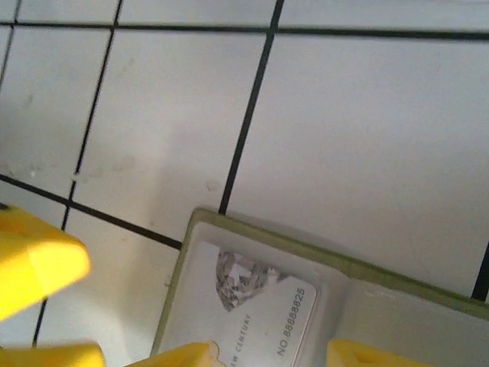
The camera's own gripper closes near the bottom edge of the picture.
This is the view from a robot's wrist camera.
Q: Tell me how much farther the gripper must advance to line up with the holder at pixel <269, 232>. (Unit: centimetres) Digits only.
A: 6.2
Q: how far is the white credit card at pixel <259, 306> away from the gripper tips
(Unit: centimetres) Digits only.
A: 4.3
